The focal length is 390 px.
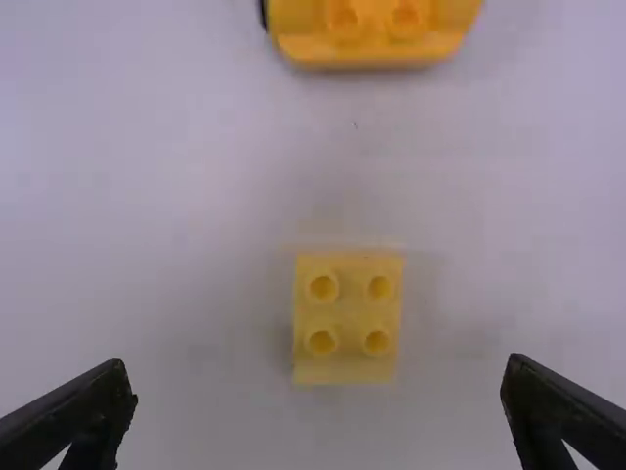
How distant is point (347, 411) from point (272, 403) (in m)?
0.028

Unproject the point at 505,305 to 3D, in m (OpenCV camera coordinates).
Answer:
(0.069, 0.024, 0.139)

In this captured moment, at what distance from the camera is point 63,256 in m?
0.129

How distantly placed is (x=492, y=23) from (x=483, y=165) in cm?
4.6

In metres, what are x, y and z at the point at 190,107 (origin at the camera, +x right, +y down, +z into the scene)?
(-0.040, -0.043, 0.124)

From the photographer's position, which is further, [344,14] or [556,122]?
[556,122]

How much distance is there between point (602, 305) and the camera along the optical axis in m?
0.140

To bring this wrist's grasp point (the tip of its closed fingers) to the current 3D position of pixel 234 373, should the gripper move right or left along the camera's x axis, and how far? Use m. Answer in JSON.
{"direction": "left", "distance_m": 0.030}

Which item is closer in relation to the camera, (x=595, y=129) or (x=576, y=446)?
(x=576, y=446)

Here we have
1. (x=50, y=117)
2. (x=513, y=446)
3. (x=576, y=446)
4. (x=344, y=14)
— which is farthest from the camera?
(x=513, y=446)

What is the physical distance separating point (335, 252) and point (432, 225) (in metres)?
0.035

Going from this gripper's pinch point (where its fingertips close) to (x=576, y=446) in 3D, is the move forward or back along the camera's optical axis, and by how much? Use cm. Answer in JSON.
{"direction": "back", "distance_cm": 2.6}

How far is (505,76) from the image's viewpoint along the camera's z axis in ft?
0.416

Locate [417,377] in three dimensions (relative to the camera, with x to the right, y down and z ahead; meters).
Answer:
(0.038, 0.051, 0.141)

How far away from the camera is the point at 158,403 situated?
0.455 feet

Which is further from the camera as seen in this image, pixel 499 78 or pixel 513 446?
pixel 513 446

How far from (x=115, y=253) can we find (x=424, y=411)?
125 mm

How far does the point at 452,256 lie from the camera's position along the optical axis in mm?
135

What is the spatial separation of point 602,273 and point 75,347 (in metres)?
0.191

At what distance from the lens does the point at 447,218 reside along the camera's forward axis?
13.3cm

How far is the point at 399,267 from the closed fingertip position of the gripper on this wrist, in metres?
0.041

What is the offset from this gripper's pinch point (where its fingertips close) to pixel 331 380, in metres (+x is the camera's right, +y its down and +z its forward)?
(0.005, 0.011, 0.029)

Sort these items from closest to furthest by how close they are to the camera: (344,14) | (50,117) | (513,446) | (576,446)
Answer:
(576,446) < (344,14) < (50,117) < (513,446)

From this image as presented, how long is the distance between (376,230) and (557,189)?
65 millimetres

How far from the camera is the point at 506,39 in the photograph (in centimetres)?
12.5

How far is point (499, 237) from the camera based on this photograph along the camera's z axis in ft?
0.442

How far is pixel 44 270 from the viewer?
0.426 feet
